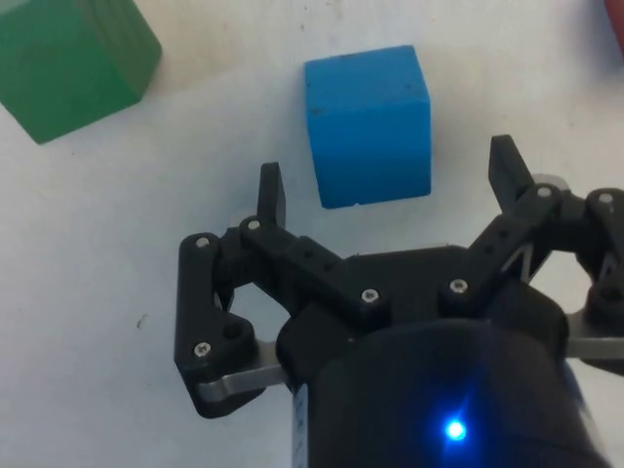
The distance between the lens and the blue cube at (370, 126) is 23.8 centimeters.
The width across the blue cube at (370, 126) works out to 4.9 centimeters.
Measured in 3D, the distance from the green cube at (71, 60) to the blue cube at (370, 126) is 11.4 centimeters.
